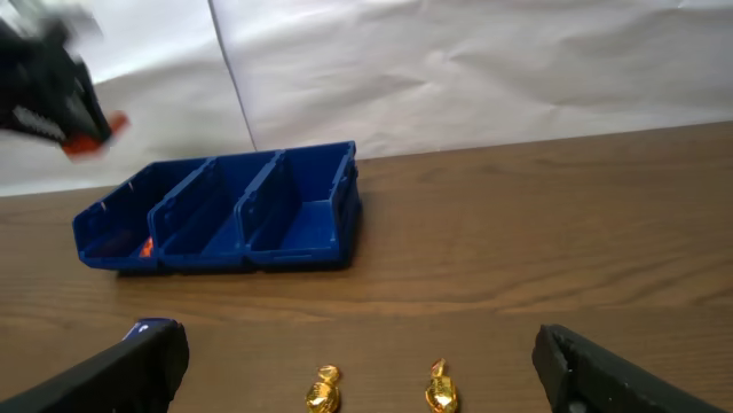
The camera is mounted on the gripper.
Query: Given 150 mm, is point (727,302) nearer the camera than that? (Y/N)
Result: N.
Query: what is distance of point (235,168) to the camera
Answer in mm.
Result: Maybe 502 mm.
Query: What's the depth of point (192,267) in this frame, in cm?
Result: It's roughly 40.1 cm from the lens.
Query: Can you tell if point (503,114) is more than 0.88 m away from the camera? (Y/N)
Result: N.
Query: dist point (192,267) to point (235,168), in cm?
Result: My estimate is 15.6 cm.
